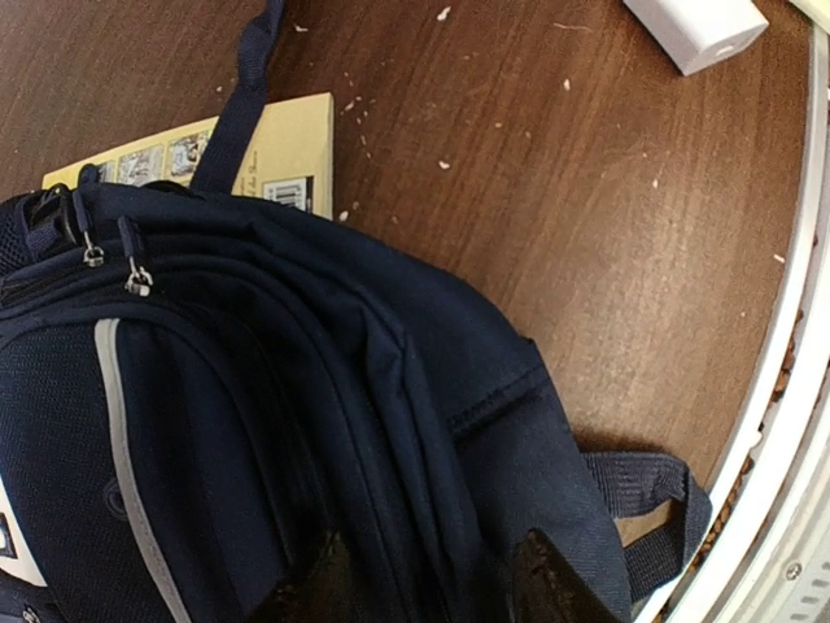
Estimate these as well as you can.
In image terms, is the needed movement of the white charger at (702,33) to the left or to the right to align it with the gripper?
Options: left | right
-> left
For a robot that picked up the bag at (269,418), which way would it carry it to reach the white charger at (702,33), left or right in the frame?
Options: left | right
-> right
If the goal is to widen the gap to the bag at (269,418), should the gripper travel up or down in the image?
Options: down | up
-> down
